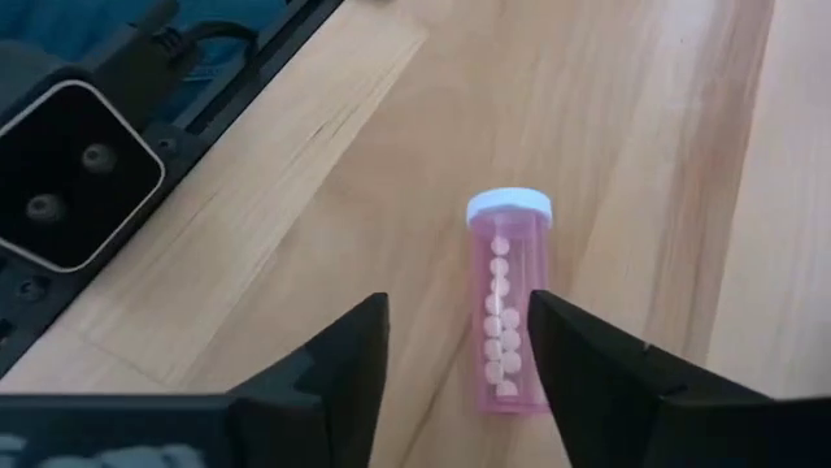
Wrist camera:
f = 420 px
Q1. Tool tip moves 4 cm along its heading. Still short of the white cap afterwards?
A1. no

Q2. how far left or right do the fingers have to go to be in line with the white cap
A2. For the white cap: 1.6 cm to the right.

Q3. how much sideways and how much vertical for the gripper to target the pink medicine bottle
A3. That's 1.8 cm to the right and 1.3 cm down.

Q4. Please estimate how far the pink medicine bottle lies ahead of the gripper tips along its pointing axis.
A4. The pink medicine bottle: 1.5 cm.

Q5. In the camera's picture, would you move the gripper up or down to point at the white cap?
A5. Go up.

